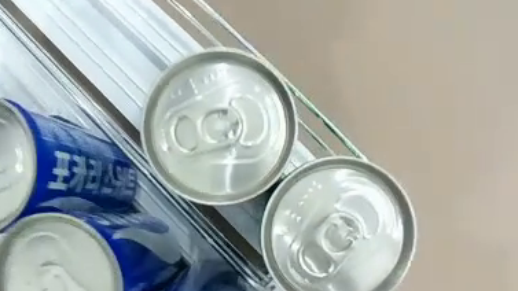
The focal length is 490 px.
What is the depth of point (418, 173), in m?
0.288
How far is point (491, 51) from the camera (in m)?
0.278
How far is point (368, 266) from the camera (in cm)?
15.6
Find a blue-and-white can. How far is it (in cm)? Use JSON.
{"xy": [3, 161], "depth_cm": 17.5}
